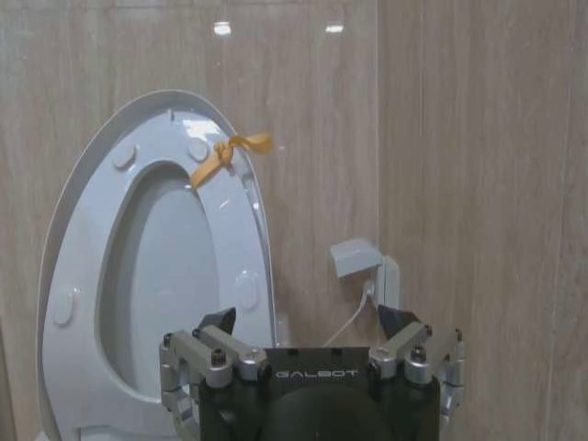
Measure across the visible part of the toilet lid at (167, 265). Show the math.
True size ≈ 39.0 cm
Edges: (42, 265), (269, 265)
Apparent size = 269 − 42 = 227 px
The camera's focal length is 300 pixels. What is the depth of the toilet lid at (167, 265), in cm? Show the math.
Depth = focal length × true size / apparent size = 300 × 39.0 / 227 = 51.5 cm
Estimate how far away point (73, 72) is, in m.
0.750
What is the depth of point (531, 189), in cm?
31.1
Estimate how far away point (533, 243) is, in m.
0.310
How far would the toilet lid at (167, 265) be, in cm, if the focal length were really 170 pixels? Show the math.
Depth = focal length × true size / apparent size = 170 × 39.0 / 227 = 29.2 cm
